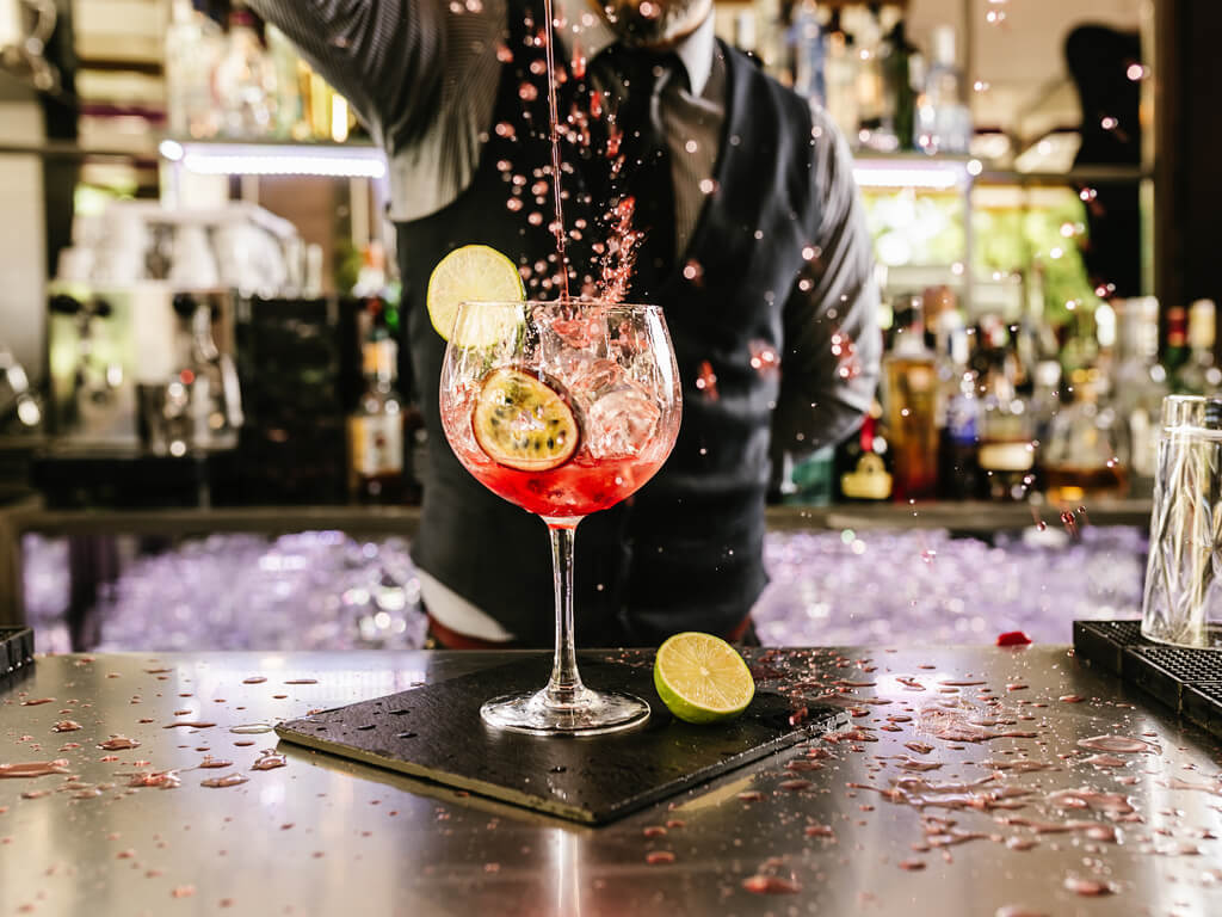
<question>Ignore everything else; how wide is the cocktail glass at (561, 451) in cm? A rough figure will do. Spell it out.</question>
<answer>Twelve centimetres.</answer>
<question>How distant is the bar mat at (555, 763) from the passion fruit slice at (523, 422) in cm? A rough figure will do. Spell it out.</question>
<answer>Eighteen centimetres.</answer>
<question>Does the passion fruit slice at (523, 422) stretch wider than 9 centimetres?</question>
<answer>No.</answer>
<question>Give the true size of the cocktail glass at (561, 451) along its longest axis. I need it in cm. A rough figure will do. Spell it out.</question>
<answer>Twenty-three centimetres.</answer>
